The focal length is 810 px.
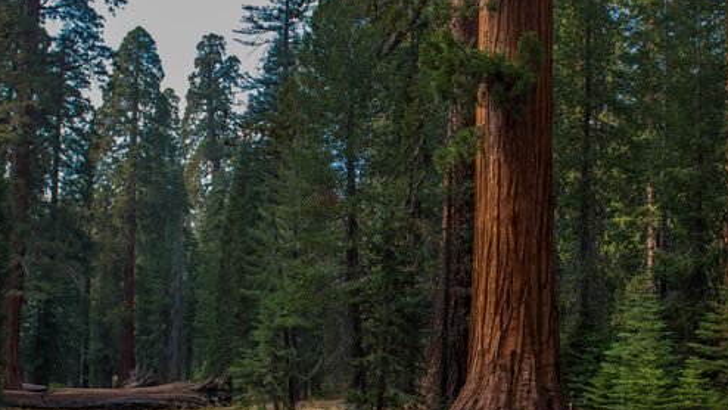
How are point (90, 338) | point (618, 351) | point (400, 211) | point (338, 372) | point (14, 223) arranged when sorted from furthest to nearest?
point (90, 338) → point (14, 223) → point (338, 372) → point (400, 211) → point (618, 351)

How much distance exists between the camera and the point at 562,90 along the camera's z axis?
18.3m

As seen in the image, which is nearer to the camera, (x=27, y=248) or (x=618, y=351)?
(x=618, y=351)

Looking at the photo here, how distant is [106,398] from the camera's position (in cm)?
2655

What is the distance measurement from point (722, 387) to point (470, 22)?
7.42 meters

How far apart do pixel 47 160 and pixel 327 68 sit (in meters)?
19.5

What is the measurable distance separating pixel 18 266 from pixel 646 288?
18.8 metres

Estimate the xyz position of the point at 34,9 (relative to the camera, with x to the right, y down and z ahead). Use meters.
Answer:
(-10.00, -6.05, 27.75)

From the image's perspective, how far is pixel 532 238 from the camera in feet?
35.3

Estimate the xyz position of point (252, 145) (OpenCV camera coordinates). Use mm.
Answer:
(-4604, -2552, 36604)

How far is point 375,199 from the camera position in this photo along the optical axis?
15.6 metres

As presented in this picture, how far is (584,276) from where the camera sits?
57.4 feet

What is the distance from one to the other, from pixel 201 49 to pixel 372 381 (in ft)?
128

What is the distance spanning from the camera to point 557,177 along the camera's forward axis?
21475 mm

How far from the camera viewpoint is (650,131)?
2275 centimetres

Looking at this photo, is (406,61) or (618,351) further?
(406,61)

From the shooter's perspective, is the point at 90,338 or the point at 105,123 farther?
the point at 90,338

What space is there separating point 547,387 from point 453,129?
4.86 metres

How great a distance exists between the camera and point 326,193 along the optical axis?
54.9 ft

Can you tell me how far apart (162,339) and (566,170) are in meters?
42.4

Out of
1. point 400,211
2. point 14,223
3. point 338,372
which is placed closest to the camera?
point 400,211

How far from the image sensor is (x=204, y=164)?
52.6 meters

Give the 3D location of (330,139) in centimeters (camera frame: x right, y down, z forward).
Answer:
(-59, -129, 1653)
